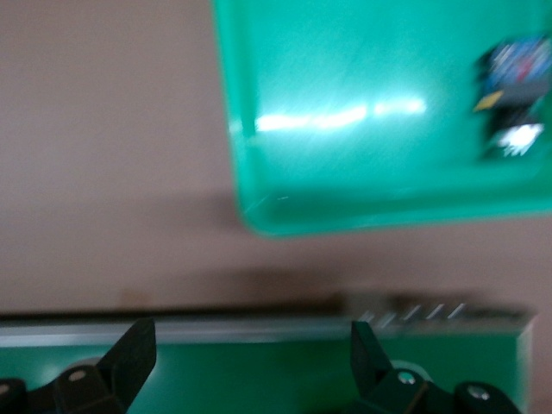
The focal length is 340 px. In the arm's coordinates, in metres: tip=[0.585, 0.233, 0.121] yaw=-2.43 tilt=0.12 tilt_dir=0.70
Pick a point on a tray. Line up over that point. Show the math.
Tray: pixel (362, 112)
Spot straight below the gripper: (281, 261)
Gap right in the image ≈ 0.067 m
Gap up in the image ≈ 0.122 m
Image right, in the arm's axes = (cos(yaw), sin(yaw)) = (cos(-2.43), sin(-2.43)) = (-0.757, -0.653)
Image up, in the arm's axes = (-sin(yaw), cos(yaw)) = (0.653, -0.757)
Move = gap right × image right + gap up × image up = 0.067 × (-0.757, -0.653) + 0.122 × (0.653, -0.757) = (0.029, -0.136) m
New position = tip + move = (0.585, 0.233) + (0.029, -0.136) = (0.614, 0.097) m
Length of the move = √(0.029² + (-0.136)²) = 0.139 m
Already lined up (within 0.02 m)? 0.139 ≥ 0.02, so no
